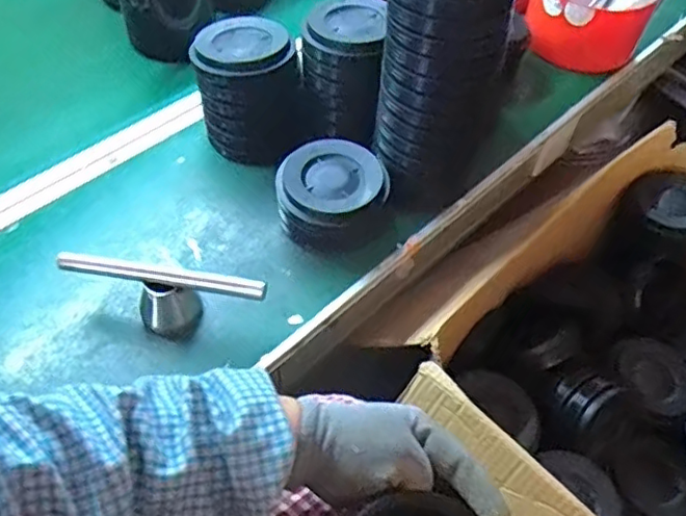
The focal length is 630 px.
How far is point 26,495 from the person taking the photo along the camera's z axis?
0.300m

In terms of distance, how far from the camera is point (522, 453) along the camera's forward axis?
613 millimetres

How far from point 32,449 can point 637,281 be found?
0.835 m

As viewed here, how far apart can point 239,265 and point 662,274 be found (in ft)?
2.058

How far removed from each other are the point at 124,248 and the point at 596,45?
705 millimetres

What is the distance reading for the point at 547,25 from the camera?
2.958 feet

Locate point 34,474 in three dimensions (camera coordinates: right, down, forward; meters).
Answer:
(-0.147, 0.103, 0.302)

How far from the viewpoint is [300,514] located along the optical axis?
17.53 inches

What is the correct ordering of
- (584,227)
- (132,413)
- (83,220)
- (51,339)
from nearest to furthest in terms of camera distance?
(132,413) < (51,339) < (83,220) < (584,227)

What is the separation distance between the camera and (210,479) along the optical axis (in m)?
0.354

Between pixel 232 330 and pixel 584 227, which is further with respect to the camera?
pixel 584 227

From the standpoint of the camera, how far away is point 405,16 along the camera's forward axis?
62.8 centimetres

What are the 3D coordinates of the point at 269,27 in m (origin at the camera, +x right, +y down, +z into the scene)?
(-0.089, -0.279, 0.766)

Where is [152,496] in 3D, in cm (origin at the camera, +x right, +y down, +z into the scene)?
(-10.0, 12.5, 33.1)

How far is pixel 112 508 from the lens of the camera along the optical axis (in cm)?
31.7

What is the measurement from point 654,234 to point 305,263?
1.716 feet

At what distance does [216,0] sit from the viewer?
3.081 feet

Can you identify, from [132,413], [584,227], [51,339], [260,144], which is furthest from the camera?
[584,227]

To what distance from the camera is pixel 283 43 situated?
0.744m

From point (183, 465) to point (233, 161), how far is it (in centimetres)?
53.3

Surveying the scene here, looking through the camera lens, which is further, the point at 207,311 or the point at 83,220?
the point at 83,220

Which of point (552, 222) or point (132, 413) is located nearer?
point (132, 413)

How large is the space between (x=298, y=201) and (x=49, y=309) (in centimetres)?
27.9
